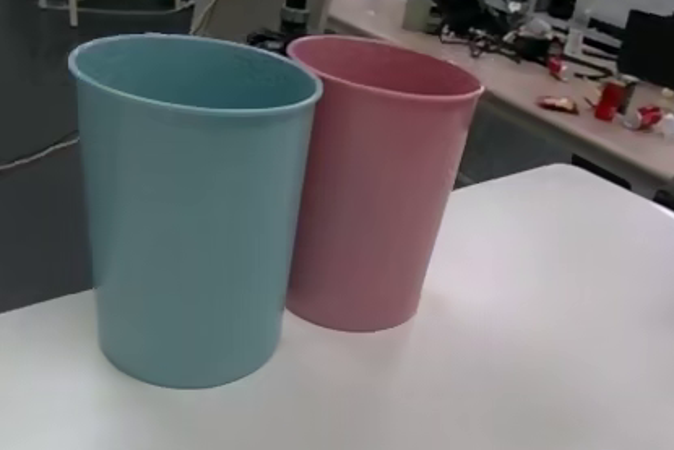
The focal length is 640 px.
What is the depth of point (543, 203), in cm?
90.8
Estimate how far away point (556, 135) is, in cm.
163.8
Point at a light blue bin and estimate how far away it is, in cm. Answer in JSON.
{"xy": [184, 213], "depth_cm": 39.9}
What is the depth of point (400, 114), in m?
0.464
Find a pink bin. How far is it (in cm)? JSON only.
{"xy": [379, 179], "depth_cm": 49.3}
